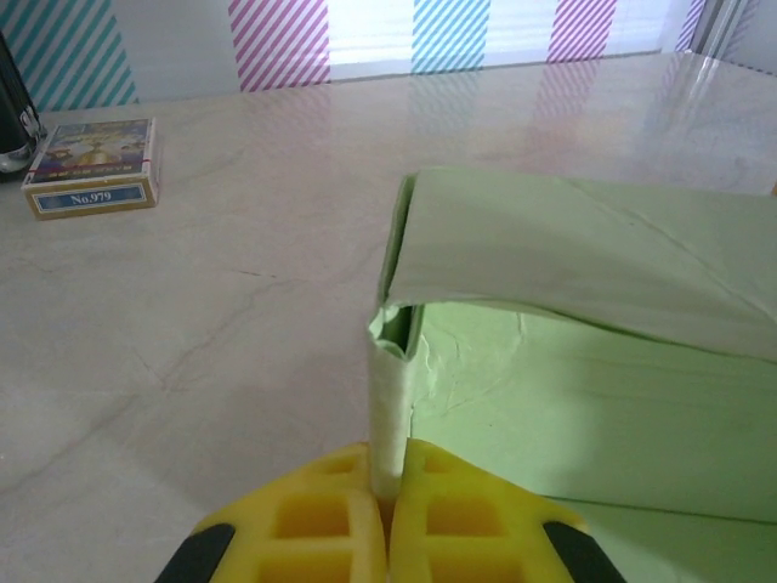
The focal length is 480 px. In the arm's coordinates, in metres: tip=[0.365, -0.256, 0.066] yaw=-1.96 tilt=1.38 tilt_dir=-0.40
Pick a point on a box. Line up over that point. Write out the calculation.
Box: pixel (92, 169)
Where the gripper would land: (385, 473)
Error right in the image ≈ -0.153 m
Error up in the image ≈ 0.189 m
Image right, in the arm's axes = (cos(yaw), sin(yaw)) = (cos(-1.96), sin(-1.96)) = (-0.379, -0.925)
Image up, in the arm's axes = (-sin(yaw), cos(yaw)) = (0.925, -0.379)
Move = error right × image right + error up × image up = -0.153 × (-0.379, -0.925) + 0.189 × (0.925, -0.379) = (0.233, 0.070) m
Goal = tip + move = (0.365, -0.256) + (0.233, 0.070) = (0.598, -0.186) m
Length of the move = √(0.233² + 0.070²) = 0.243 m
Already lined up (within 0.02 m)? 0.243 ≥ 0.02, so no
